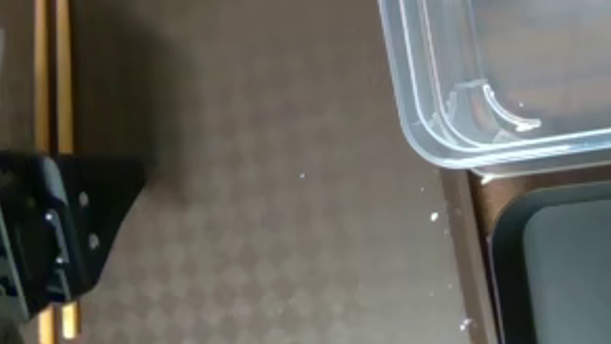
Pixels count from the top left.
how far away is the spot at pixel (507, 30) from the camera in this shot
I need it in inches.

Around 12.0 inches.

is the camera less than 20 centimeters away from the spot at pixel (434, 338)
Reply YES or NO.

NO

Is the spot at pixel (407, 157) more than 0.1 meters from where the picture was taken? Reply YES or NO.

YES

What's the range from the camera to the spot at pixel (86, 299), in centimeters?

Around 40.4 centimeters.

